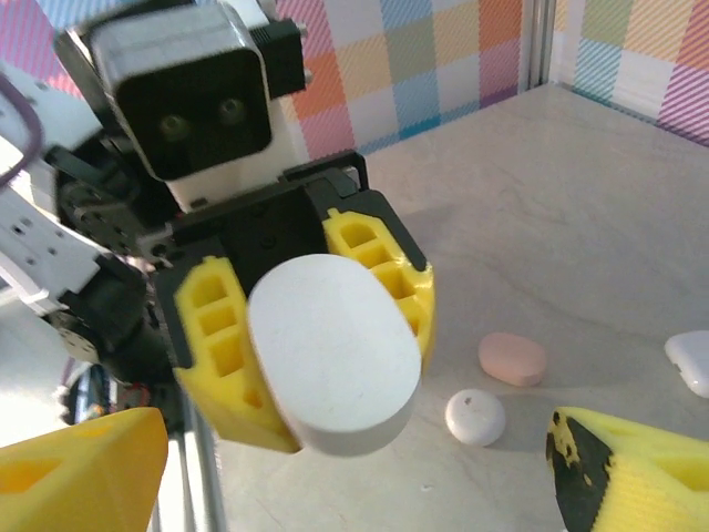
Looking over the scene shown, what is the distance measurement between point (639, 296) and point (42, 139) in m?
0.515

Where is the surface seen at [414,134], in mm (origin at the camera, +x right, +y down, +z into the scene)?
(125, -253, 827)

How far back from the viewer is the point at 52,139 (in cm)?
24.7

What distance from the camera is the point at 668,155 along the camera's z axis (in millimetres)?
580

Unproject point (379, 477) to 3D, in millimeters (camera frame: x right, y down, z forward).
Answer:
(25, 177, 367)

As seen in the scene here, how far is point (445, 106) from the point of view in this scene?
0.816m

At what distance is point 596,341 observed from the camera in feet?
1.350

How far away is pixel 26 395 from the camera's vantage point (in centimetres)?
52.0

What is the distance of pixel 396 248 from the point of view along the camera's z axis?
0.148 m

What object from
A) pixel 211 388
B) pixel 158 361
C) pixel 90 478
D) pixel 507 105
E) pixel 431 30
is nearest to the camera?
pixel 90 478

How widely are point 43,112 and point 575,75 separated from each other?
2.641 feet

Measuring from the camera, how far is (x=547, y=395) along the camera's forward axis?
386 millimetres

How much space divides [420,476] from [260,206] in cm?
29.1

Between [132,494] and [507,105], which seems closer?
[132,494]

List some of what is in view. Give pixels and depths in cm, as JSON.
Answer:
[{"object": "pink case", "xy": [512, 358], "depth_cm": 39.1}, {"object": "held case", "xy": [334, 349], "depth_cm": 11.4}]

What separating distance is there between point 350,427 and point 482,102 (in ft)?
2.834

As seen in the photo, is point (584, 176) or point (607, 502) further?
point (584, 176)

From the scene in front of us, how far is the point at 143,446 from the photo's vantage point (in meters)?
0.084
